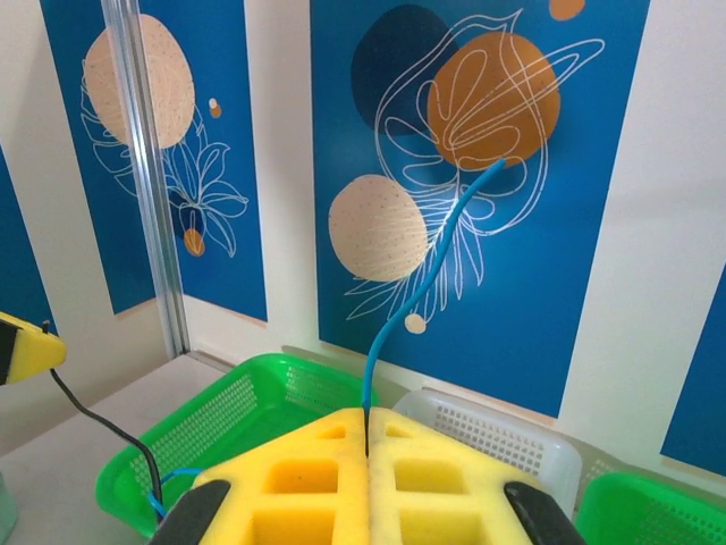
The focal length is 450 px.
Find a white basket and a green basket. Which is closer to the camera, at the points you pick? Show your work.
White basket: pixel (520, 443), depth ≈ 64.6 cm
Green basket: pixel (273, 394), depth ≈ 83.3 cm
Compare the depths: 64.6 < 83.3
Answer: white basket
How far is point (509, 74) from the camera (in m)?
0.518
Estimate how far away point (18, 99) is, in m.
0.695
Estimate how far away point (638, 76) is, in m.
0.457
